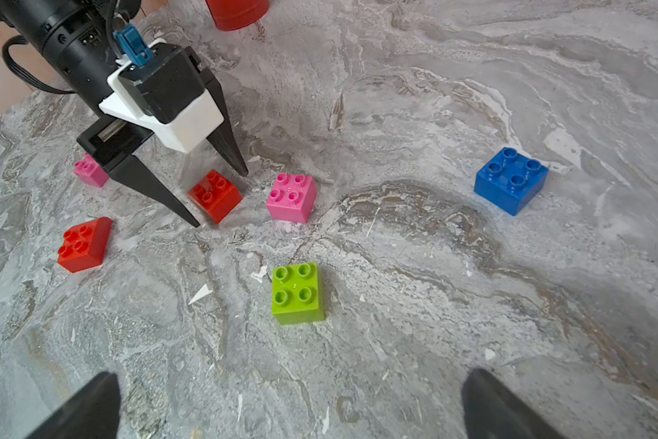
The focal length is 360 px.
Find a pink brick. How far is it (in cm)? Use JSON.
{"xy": [294, 191], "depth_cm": 29.5}
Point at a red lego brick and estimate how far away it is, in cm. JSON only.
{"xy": [81, 253], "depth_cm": 32.2}
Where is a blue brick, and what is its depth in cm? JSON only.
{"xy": [511, 177], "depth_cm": 24.2}
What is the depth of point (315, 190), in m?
0.30
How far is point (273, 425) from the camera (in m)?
0.22
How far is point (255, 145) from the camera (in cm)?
37.4
